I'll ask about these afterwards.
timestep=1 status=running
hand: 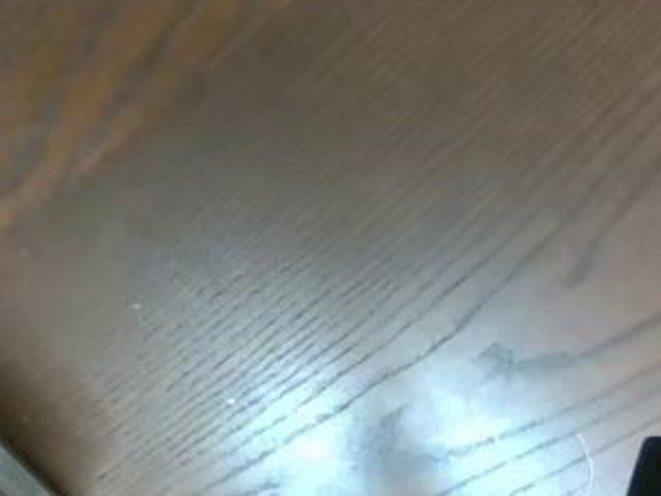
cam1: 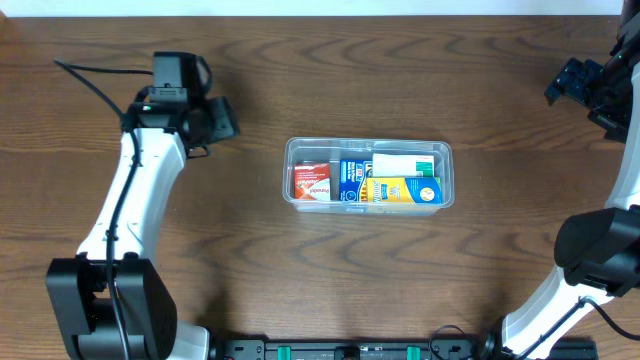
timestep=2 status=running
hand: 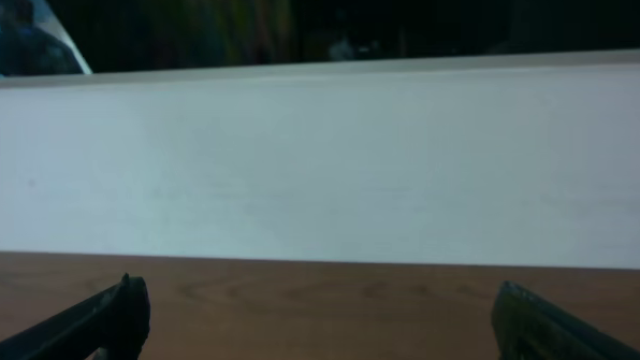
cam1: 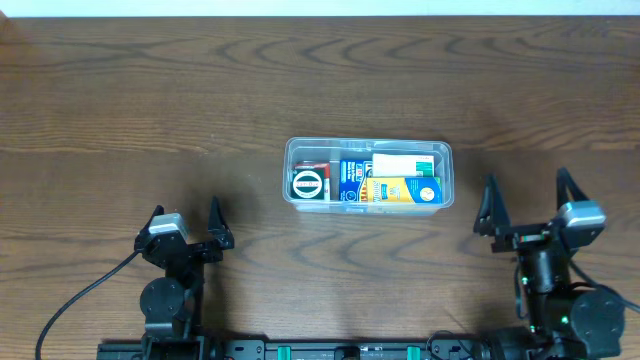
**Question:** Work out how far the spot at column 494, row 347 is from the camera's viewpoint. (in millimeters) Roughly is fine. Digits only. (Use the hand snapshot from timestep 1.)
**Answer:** 346

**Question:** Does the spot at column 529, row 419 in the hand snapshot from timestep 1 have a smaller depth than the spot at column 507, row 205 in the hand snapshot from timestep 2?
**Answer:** Yes

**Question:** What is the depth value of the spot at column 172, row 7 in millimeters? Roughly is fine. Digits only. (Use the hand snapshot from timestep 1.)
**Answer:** 285

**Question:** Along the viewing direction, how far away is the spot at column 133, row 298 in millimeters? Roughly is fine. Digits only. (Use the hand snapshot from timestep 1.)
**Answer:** 324

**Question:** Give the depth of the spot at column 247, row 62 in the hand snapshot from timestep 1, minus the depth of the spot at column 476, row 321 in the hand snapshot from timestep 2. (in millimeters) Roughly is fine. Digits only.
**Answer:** -230

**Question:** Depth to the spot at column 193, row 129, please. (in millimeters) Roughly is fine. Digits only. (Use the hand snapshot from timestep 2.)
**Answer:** 634

